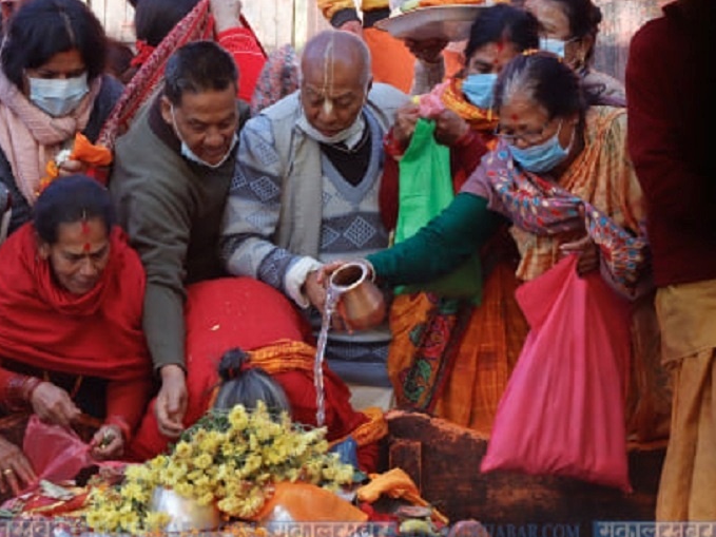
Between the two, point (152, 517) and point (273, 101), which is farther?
point (273, 101)

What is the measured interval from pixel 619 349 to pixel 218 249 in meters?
1.25

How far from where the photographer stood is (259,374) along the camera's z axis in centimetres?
620

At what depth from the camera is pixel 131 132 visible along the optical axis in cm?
671

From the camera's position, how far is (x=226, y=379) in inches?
245

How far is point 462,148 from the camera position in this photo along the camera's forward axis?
6781 mm

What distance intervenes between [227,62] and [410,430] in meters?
1.20

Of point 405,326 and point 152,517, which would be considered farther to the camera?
point 405,326

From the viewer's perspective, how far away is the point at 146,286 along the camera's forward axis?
6.42m

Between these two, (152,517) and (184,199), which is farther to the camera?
(184,199)

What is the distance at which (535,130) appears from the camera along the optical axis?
6.27 meters

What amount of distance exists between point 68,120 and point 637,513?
2069 mm

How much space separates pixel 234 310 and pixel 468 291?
0.70 meters

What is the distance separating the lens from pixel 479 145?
6823 mm

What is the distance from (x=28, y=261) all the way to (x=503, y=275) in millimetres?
1421

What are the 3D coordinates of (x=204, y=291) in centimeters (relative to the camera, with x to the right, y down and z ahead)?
(-45, 7, 655)

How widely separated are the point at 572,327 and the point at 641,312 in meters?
0.25

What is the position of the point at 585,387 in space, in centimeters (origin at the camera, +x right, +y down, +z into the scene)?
(64, 33, 628)

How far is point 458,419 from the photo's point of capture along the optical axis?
265 inches

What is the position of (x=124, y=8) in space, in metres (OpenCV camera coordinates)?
(-1.32, -1.47, 12.58)

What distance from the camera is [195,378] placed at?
20.7 ft
